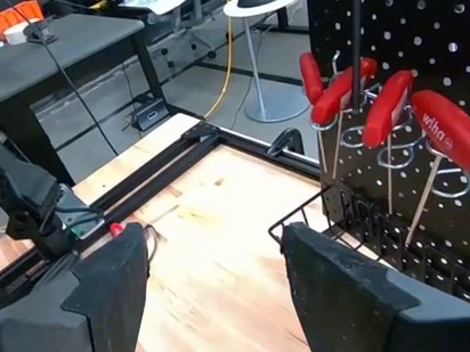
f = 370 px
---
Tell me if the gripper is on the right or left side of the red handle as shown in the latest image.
left
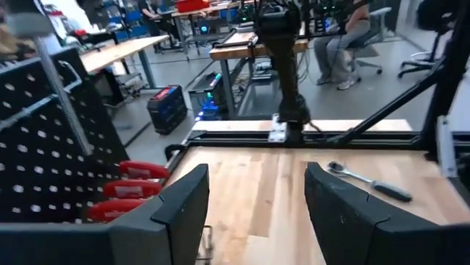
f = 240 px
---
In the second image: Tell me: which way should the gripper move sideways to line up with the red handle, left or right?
left
